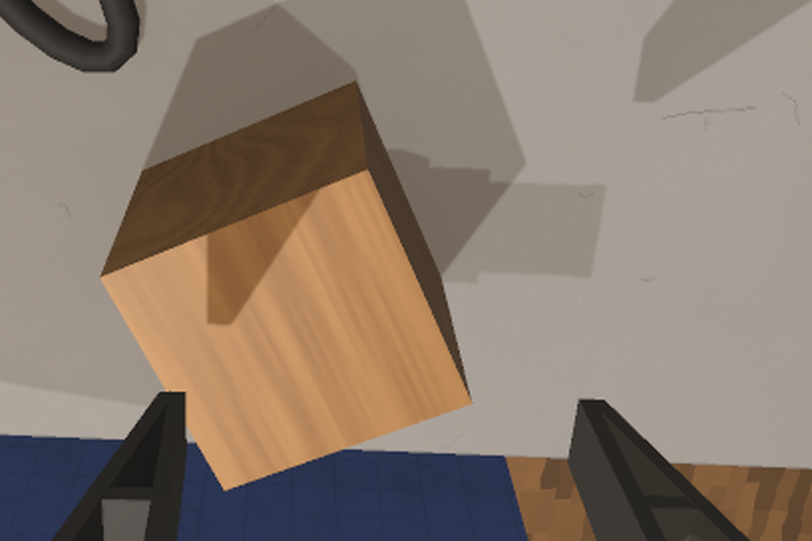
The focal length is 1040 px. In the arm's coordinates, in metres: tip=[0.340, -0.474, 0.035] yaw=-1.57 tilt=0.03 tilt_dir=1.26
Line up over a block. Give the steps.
Block: at (287, 291)
Spot straight below the gripper: (373, 359)
Offset right in the image ~ -0.015 m
Offset up in the image ~ 0.013 m
Image right, in the arm's axes = (cos(yaw), sin(yaw)) = (cos(-1.57), sin(-1.57)) = (0.001, -1.000)
Image up, in the arm's axes = (-sin(yaw), cos(yaw)) = (1.000, 0.001)
Move = offset right * image right + offset up * image up = -0.015 * (0.001, -1.000) + 0.013 * (1.000, 0.001) = (0.013, 0.015) m
New position = tip + move = (0.340, -0.474) + (0.013, 0.015) = (0.353, -0.459) m
Length of the move = sqrt(0.013**2 + 0.015**2) = 0.01985 m
Lined up to begin with (within 0.02 m)? 0.01985 < 0.02, so yes
